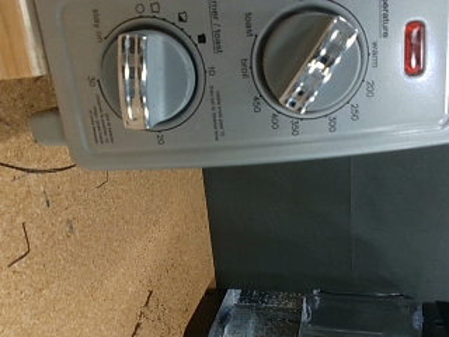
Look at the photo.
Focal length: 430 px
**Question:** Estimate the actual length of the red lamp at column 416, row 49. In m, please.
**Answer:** 0.019

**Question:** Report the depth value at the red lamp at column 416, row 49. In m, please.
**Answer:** 0.158

